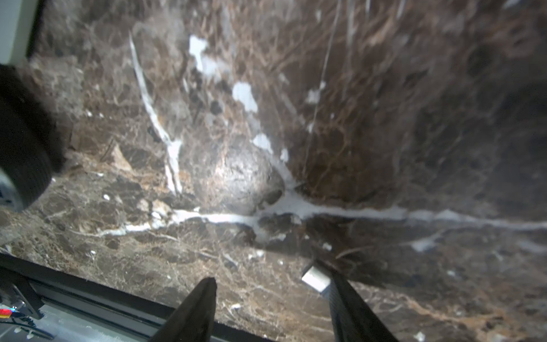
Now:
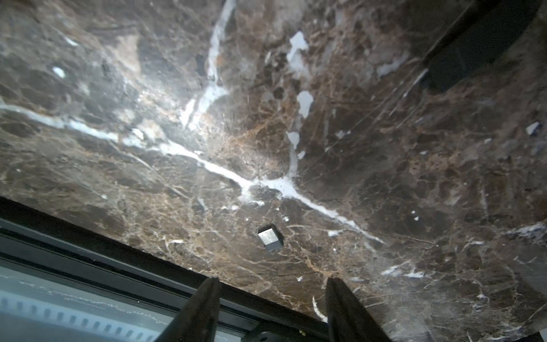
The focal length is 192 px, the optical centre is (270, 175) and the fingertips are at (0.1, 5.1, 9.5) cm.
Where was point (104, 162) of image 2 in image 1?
[154, 248]
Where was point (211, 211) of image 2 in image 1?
[242, 264]
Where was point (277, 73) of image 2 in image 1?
[201, 91]
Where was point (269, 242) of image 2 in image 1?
[322, 287]
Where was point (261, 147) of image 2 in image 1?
[238, 174]
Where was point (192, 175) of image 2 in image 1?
[206, 234]
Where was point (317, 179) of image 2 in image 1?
[329, 174]
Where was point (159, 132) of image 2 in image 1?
[165, 207]
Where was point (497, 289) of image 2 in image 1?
out of view
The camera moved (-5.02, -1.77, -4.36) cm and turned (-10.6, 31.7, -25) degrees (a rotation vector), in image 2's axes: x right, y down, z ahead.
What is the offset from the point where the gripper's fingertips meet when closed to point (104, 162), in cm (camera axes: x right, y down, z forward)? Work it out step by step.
In image 1: (154, 248)
Lens distortion: small
Corrected for the turn = (154, 248) rotated by (10.6, -31.7, 25) degrees = (-129, 118)
Shift in x = -129 - 104 = -233 px
Pixels from centre = -129 - 270 = -399 px
Depth = (focal length × move right - pixels from centre × move ahead) / shift = (192 × (-5.02) - (-399) × (-4.36)) / (-233) = (-963.84 - 1739.64) / (-233) = -2703.48 / (-233) = 11.6 cm
Right of the camera = (x - centre x) × depth / focal length = (104 - 270) × 11.6 / 192 = -10.0 cm
Down from the camera = (y - centre y) × depth / focal length = (162 - 175) × 11.6 / 192 = -0.8 cm
From the fingertips = (right, down, depth) - fingertips = (-10.0, -0.8, 11.6) - (0.1, 5.1, 9.5) = (-10.1, -5.9, 2.1) cm
If I closed now, would that point be between the fingertips? no
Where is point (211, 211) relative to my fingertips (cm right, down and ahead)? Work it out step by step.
In image 1: (242, 264)
Lens distortion: small
Corrected for the turn = (242, 264) rotated by (10.6, -31.7, 25) degrees = (77, 194)
Shift in x = 77 - 211 = -134 px
Pixels from centre = 77 - 270 = -193 px
Depth = (focal length × move right - pixels from centre × move ahead) / shift = (192 × (-5.02) - (-193) × (-4.36)) / (-134) = (-963.84 - 841.48) / (-134) = -1805.32 / (-134) = 13.5 cm
Right of the camera ≈ -4.1 cm
Down from the camera ≈ 2.3 cm
From the fingertips = (right, down, depth) - fingertips = (-4.1, 2.3, 13.5) - (0.1, 5.1, 9.5) = (-4.2, -2.8, 4.0) cm
If I closed now, would that point be between the fingertips? no
